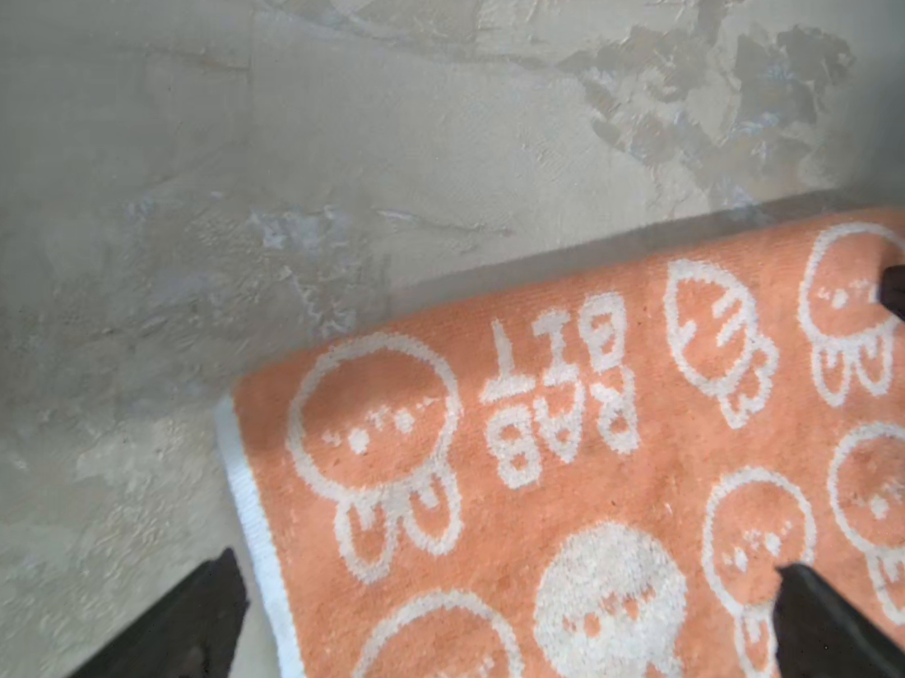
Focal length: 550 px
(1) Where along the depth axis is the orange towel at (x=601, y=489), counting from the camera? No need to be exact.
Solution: 19 cm
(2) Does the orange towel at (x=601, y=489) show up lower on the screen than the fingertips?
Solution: no
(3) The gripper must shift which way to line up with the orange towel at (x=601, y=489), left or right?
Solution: right
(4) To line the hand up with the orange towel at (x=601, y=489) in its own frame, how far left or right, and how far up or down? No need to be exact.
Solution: 3 cm to the right and 6 cm down
